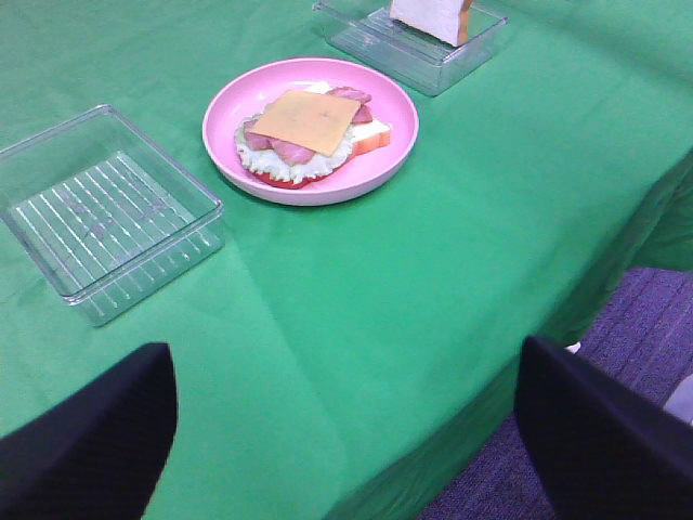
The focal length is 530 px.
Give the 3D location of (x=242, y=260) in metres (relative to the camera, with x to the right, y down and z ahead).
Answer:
(-0.087, 0.020, 0.452)

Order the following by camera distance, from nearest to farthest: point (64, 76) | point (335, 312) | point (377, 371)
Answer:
point (377, 371) < point (335, 312) < point (64, 76)

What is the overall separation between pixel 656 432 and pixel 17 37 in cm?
82.1

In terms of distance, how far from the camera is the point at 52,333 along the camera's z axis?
0.41 metres

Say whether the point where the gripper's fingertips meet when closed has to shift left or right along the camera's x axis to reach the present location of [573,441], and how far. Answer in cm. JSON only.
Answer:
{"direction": "right", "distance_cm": 4.1}

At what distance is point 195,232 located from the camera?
1.386 ft

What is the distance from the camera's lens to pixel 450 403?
37.9 cm

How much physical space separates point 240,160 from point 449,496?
0.76m

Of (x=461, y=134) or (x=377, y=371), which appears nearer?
(x=377, y=371)

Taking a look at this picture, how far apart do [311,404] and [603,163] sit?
37.2cm

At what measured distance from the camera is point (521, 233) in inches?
18.58

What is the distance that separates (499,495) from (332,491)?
29.86 inches

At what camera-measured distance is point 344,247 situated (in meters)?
0.46

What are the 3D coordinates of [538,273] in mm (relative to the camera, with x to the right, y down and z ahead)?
(162, 31, 448)

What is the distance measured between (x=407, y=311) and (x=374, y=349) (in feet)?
0.14

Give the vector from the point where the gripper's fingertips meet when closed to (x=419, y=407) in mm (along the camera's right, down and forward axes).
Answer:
(52, 88, 252)

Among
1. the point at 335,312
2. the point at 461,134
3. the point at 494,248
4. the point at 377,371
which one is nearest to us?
the point at 377,371

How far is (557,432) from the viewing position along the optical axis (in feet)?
0.34

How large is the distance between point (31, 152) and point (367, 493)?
40.6 centimetres

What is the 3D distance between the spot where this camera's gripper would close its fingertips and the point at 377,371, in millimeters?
276

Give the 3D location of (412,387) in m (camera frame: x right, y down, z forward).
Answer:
(0.048, 0.107, 0.380)

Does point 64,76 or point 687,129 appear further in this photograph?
point 64,76

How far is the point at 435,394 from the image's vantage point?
38.0cm

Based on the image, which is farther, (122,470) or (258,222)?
(258,222)

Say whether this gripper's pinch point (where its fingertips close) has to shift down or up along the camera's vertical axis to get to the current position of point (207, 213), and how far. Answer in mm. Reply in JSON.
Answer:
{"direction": "up", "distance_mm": 49}

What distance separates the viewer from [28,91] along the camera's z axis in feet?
2.01

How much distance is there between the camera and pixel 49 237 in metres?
0.47
